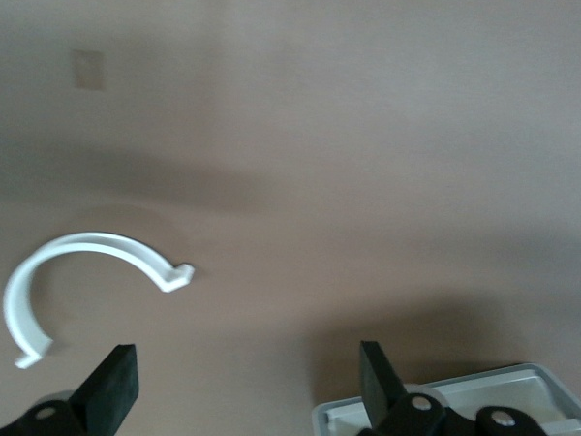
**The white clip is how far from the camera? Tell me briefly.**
Maybe 36.8 cm.

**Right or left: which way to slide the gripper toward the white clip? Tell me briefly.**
Going by the photo, left.

